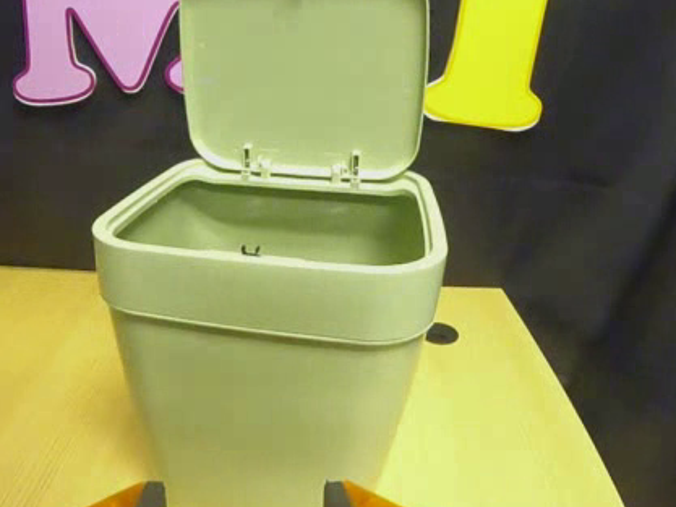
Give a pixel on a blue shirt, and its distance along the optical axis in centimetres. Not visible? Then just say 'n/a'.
n/a
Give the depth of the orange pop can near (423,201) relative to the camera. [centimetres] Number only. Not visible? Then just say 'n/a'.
n/a
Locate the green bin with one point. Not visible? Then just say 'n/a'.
(266,362)
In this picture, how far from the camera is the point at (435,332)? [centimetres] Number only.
67.7
